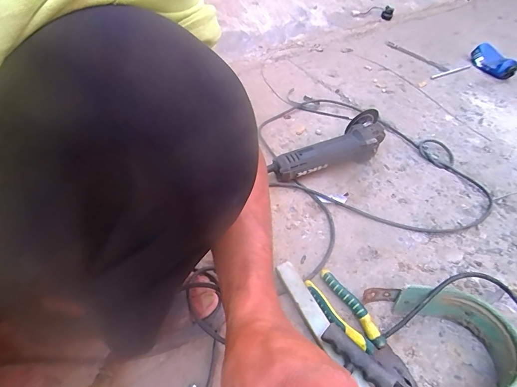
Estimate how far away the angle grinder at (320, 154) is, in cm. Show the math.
Edges: (278, 181), (383, 126)
Real span ~ 25.7 cm
Span in the image = sqrt((383 - 278)**2 + (181 - 126)**2) = 119 px
Focal length ~ 330 px
Distance = focal length * real span / span in the image = 330 * 25.7 / 119 = 71.3 cm
